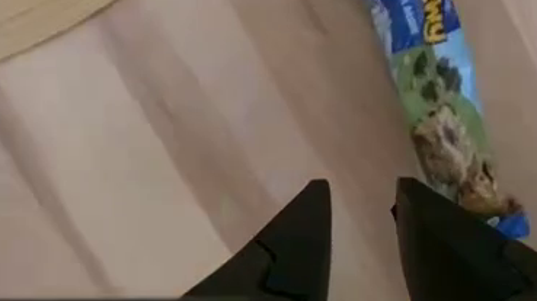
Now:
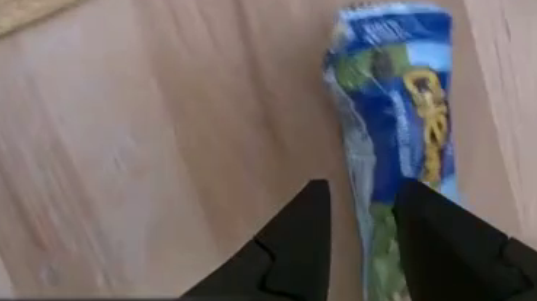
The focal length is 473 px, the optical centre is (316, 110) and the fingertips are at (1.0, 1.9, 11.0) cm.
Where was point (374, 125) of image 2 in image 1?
out of view
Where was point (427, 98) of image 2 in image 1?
out of view
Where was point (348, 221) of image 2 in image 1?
[382, 73]
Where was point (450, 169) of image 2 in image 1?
[453, 22]
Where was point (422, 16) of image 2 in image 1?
out of view
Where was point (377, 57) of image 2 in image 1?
out of view
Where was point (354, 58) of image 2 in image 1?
out of view
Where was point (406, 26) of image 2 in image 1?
out of view
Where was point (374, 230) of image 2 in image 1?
[399, 72]
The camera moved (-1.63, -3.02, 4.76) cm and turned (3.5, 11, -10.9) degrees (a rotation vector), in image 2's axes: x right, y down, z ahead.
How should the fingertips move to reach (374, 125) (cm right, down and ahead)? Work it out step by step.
Same point in image 1: out of view, so can't triangulate
Depth ≈ 11.7 cm
Right of the camera = (x - centre x) · depth / focal length = (374 - 316) · 11.7 / 473 = 1.4 cm
Down from the camera = (y - centre y) · depth / focal length = (125 - 110) · 11.7 / 473 = 0.4 cm
From the fingertips = (right, down, depth) - fingertips = (1.4, 0.4, 11.7) - (1.0, 1.9, 11.0) = (0.4, -1.5, 0.7) cm
Between the fingers? maybe
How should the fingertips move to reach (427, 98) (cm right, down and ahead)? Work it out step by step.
Same point in image 1: out of view, so can't triangulate
Depth ≈ 12.0 cm
Right of the camera = (x - centre x) · depth / focal length = (427 - 316) · 12.0 / 473 = 2.8 cm
Down from the camera = (y - centre y) · depth / focal length = (98 - 110) · 12.0 / 473 = -0.3 cm
From the fingertips = (right, down, depth) - fingertips = (2.8, -0.3, 12.0) - (1.0, 1.9, 11.0) = (1.8, -2.2, 1.0) cm
Between the fingers? no
